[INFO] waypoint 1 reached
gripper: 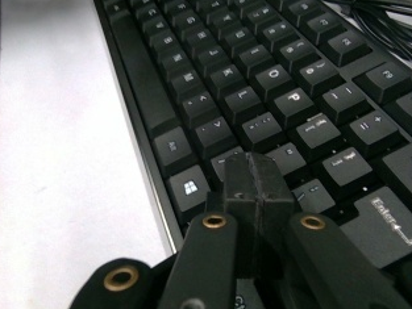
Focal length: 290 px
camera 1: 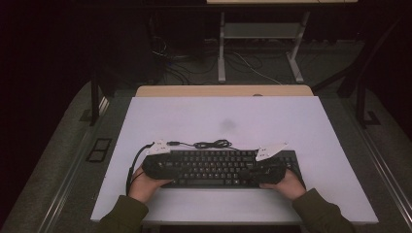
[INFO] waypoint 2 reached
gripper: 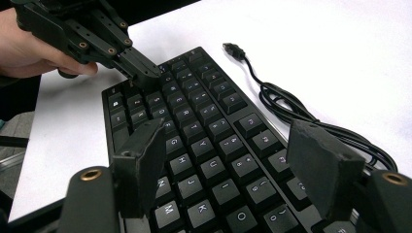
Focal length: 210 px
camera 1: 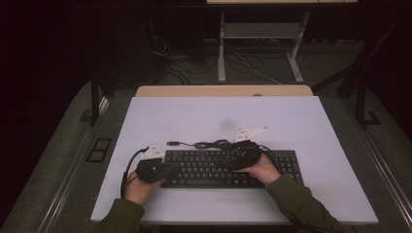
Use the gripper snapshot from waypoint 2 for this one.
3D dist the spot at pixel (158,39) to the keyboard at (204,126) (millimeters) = 211
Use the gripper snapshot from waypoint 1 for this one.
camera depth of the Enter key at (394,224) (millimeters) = 91
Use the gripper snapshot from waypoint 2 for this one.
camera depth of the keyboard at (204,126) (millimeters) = 172
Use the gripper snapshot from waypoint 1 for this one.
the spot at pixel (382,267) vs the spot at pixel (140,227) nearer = spot at pixel (382,267)
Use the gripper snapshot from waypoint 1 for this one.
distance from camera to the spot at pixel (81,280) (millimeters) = 127
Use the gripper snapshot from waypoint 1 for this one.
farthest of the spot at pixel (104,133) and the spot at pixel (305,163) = spot at pixel (104,133)
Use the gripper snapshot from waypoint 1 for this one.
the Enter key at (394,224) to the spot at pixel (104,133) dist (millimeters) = 150
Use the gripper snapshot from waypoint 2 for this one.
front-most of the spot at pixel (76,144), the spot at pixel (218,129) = spot at pixel (218,129)
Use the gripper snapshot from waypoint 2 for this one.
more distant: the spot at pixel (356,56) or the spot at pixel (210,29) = spot at pixel (210,29)
